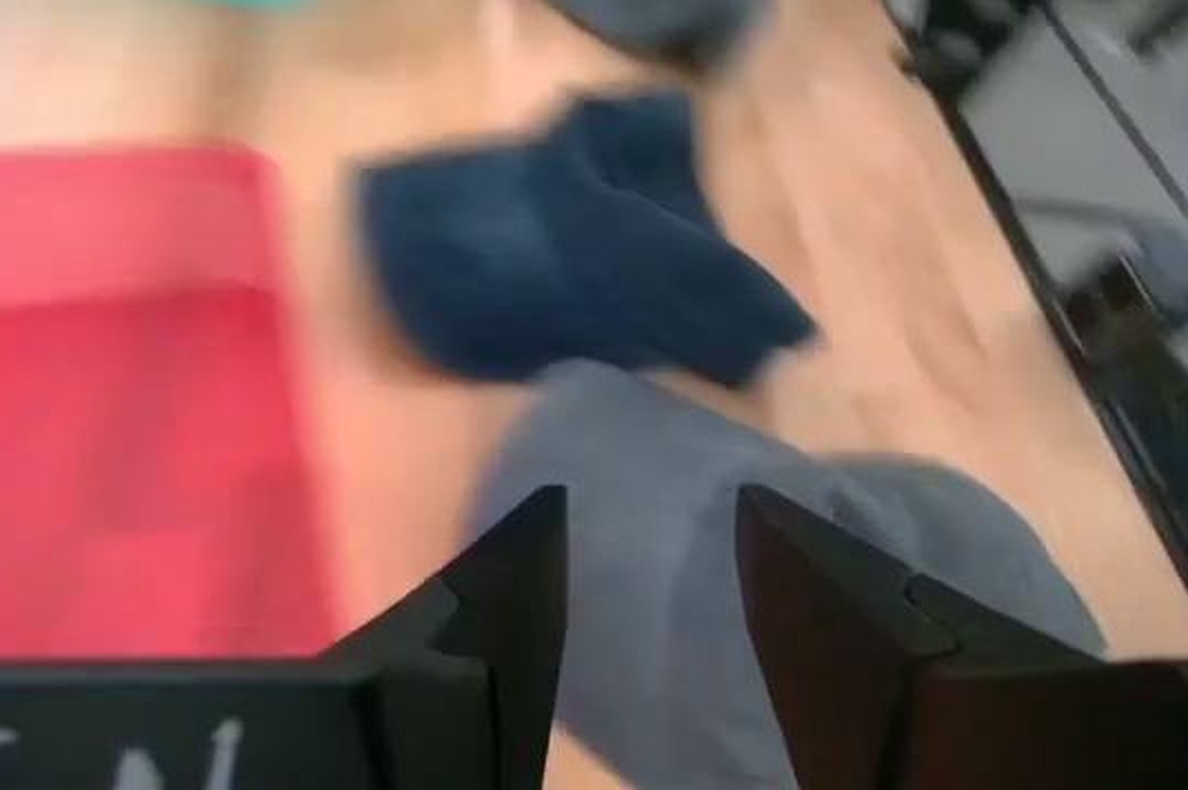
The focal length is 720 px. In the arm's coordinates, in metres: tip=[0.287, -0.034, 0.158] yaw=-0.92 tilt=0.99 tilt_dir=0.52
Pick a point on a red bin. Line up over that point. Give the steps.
Red bin: at (74, 391)
Where the gripper would land: (523, 737)
Error right in the picture ≈ -0.177 m
Error up in the picture ≈ 0.109 m
Picture right, in the arm's axes = (cos(yaw), sin(yaw)) = (cos(-0.92), sin(-0.92)) = (0.606, -0.796)
Picture up, in the arm's axes = (-sin(yaw), cos(yaw)) = (0.796, 0.606)
Move = error right × picture right + error up × picture up = -0.177 × (0.606, -0.796) + 0.109 × (0.796, 0.606) = (-0.020, 0.207) m
Target = tip + move = (0.287, -0.034) + (-0.020, 0.207) = (0.267, 0.173) m
Distance to move = √((-0.020)² + 0.207²) = 0.208 m
Lined up already (within 0.02 m)? 0.208 ≥ 0.02, so no
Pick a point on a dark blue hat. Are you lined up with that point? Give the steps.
Dark blue hat: at (574, 245)
Where the gripper would land: (523, 737)
Error right in the picture ≈ 0.004 m
Error up in the picture ≈ 0.184 m
Picture right, in the arm's axes = (cos(yaw), sin(yaw)) = (cos(-0.92), sin(-0.92)) = (0.606, -0.796)
Picture up, in the arm's axes = (-sin(yaw), cos(yaw)) = (0.796, 0.606)
Move = error right × picture right + error up × picture up = 0.004 × (0.606, -0.796) + 0.184 × (0.796, 0.606) = (0.149, 0.108) m
Target = tip + move = (0.287, -0.034) + (0.149, 0.108) = (0.436, 0.074) m
Distance to move = √(0.149² + 0.108²) = 0.184 m
Lined up (within 0.02 m)? 0.184 ≥ 0.02, so no
